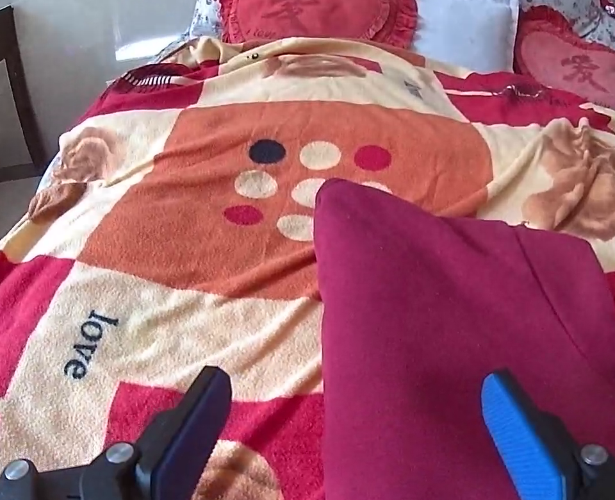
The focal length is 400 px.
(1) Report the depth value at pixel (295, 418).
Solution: 8.6 inches.
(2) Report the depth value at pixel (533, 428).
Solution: 3.1 inches.
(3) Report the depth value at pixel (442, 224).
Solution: 9.5 inches.
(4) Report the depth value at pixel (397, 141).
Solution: 14.3 inches.
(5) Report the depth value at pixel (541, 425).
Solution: 3.1 inches.
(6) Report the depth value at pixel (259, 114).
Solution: 16.0 inches.
